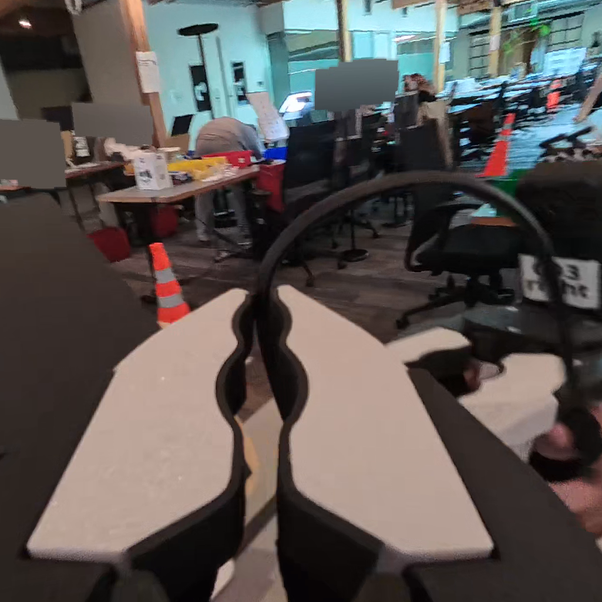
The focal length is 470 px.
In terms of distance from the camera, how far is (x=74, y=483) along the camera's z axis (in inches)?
2.67

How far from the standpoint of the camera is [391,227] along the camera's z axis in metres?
4.468

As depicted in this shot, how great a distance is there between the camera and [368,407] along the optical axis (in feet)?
0.282

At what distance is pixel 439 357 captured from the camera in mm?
241

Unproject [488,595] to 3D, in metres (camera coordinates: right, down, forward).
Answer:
(0.023, 0.036, 0.058)

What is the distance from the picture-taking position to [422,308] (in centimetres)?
253.3

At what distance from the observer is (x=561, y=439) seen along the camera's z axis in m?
0.228

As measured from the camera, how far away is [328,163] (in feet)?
10.764

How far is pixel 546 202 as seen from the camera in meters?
0.256

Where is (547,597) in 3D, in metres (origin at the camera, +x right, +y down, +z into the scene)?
(0.030, 0.036, 0.058)

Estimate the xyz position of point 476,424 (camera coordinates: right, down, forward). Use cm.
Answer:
(3.0, 2.2, 8.3)

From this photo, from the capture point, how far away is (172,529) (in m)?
0.062
